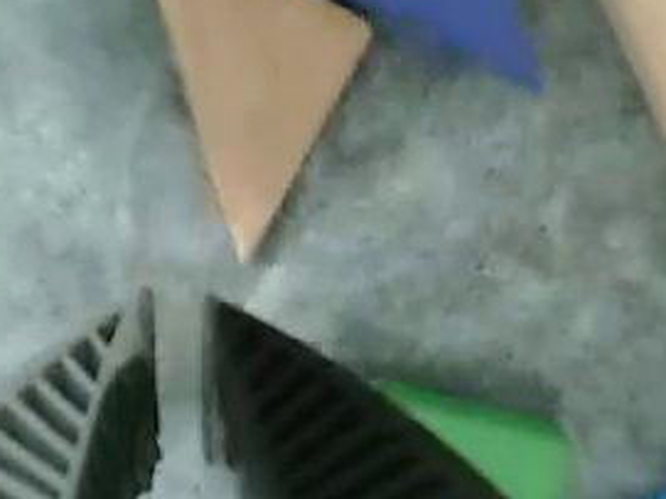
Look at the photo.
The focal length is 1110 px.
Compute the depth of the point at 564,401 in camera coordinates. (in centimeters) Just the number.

16.0

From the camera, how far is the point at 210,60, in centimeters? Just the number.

14.2

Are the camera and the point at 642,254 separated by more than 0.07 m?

Yep.

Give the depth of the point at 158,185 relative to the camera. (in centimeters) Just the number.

15.2

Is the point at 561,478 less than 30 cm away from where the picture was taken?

Yep.

